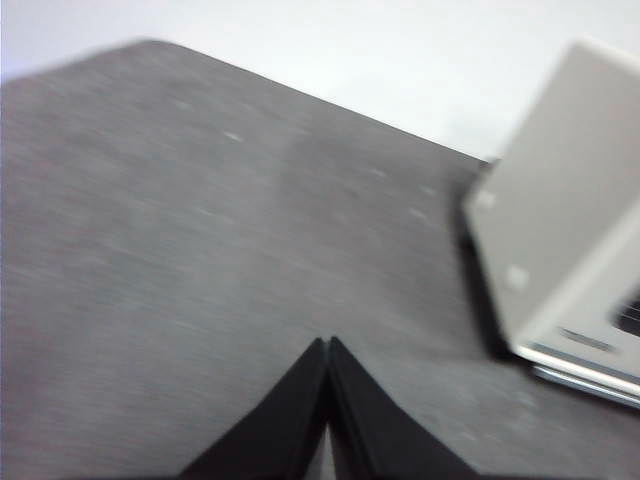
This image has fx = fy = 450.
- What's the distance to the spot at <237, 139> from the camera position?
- The camera's distance to the spot at <237, 139> comes out to 0.483 metres.
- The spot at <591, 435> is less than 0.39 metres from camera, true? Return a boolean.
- True
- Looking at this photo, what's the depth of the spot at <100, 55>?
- The camera sees the spot at <100, 55> at a depth of 0.543 metres.
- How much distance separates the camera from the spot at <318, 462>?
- The photo places the spot at <318, 462> at a depth of 0.102 metres.
